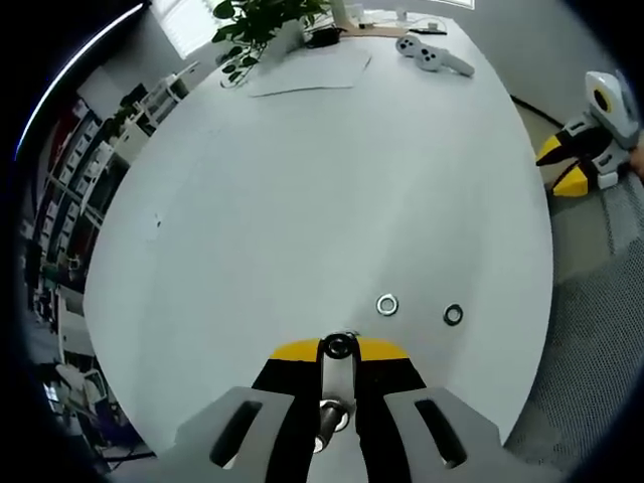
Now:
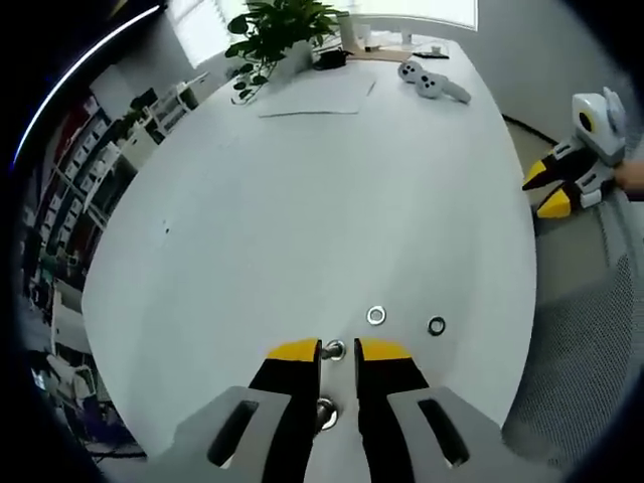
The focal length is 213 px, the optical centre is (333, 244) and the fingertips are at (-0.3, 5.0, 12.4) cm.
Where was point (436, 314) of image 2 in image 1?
[453, 302]
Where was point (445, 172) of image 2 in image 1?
[453, 146]
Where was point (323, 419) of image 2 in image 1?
[334, 420]
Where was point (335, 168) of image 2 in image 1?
[334, 144]
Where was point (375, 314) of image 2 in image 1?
[386, 303]
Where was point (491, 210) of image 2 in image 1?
[503, 187]
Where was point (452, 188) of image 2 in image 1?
[461, 163]
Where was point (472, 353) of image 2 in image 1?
[488, 343]
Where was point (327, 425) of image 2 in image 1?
[339, 426]
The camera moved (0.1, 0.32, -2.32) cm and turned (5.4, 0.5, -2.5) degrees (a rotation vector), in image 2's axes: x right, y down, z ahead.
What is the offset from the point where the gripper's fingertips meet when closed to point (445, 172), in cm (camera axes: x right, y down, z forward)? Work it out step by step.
Same point in image 1: (453, 146)
Lens distortion: too large to triangulate
Depth by eye ≈ 25.9 cm
Right of the camera ≈ 15.9 cm
Down from the camera ≈ -10.2 cm
Offset = (right, down, depth) - fingertips = (15.9, -10.2, 25.9) - (-0.3, 5.0, 12.4) = (16.2, -15.2, 13.5) cm
Between the fingers? no
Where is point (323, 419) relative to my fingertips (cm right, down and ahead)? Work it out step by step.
Same point in image 1: (334, 420)
Lens distortion: too large to triangulate
Depth by eye ≈ 14.3 cm
Right of the camera ≈ -0.9 cm
Down from the camera ≈ 15.7 cm
Offset = (right, down, depth) - fingertips = (-0.9, 15.7, 14.3) - (-0.3, 5.0, 12.4) = (-0.6, 10.7, 1.9) cm
Between the fingers? no
